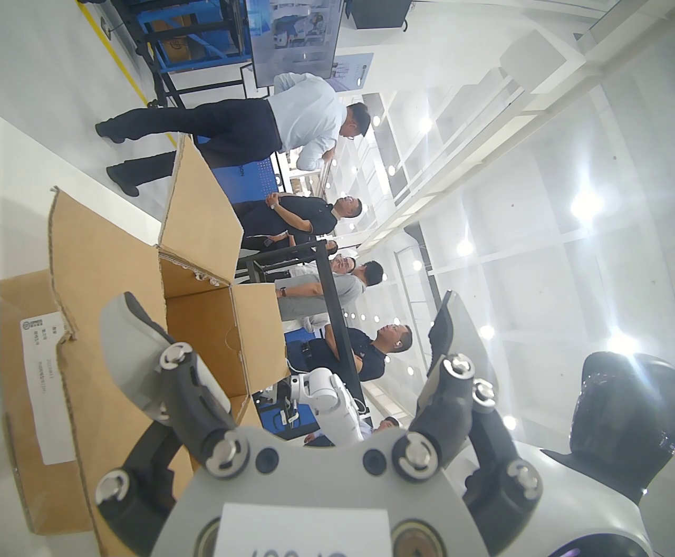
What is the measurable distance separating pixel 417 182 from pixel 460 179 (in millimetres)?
812

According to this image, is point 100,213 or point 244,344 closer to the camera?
point 100,213

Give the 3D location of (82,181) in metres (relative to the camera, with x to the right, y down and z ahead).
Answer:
(-0.366, -0.154, 0.360)

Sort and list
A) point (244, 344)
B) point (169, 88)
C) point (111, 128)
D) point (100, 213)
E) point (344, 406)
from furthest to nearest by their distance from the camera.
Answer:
point (169, 88)
point (111, 128)
point (344, 406)
point (244, 344)
point (100, 213)

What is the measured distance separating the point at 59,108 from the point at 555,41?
4.829m

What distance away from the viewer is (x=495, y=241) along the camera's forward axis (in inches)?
174.38

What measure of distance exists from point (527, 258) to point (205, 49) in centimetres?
520.0

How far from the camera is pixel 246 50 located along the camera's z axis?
2.245 metres

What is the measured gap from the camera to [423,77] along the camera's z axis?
3.244m

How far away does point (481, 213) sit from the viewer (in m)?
4.583

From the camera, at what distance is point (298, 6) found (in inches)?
75.11

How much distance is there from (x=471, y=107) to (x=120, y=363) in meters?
5.457

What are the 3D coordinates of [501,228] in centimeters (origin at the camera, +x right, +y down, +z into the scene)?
(312.9, -94.9, 431.5)

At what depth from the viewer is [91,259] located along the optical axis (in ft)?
0.420

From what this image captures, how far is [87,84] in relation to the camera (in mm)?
1259

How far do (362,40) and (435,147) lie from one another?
8.920 ft

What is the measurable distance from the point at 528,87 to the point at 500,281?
9.611ft

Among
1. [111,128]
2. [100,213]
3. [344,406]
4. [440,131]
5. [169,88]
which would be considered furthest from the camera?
[440,131]

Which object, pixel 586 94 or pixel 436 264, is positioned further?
pixel 436 264

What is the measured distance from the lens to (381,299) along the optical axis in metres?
6.965

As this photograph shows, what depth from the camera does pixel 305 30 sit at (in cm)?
210.8

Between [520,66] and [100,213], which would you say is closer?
[100,213]

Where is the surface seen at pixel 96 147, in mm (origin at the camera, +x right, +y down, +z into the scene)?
(-1224, -733, 1279)
